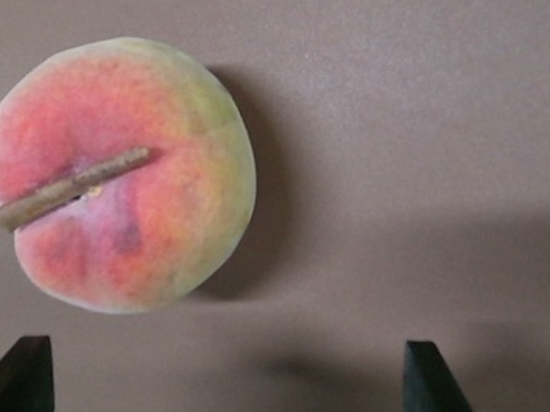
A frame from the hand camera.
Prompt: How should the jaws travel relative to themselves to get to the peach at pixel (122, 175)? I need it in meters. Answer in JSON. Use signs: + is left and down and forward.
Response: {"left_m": 0.029, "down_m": -0.049, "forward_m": 0.000}

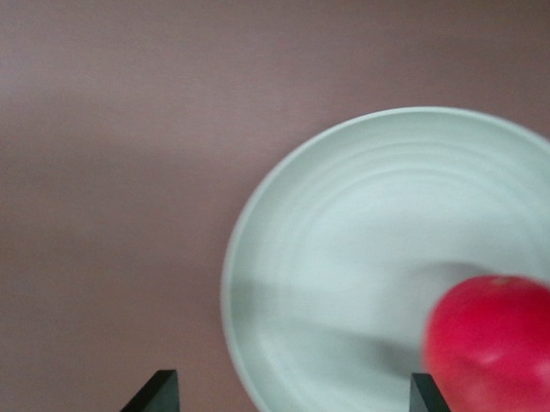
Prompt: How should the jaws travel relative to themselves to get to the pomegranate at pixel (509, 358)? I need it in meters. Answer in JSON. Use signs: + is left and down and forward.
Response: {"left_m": -0.091, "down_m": -0.006, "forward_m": 0.007}

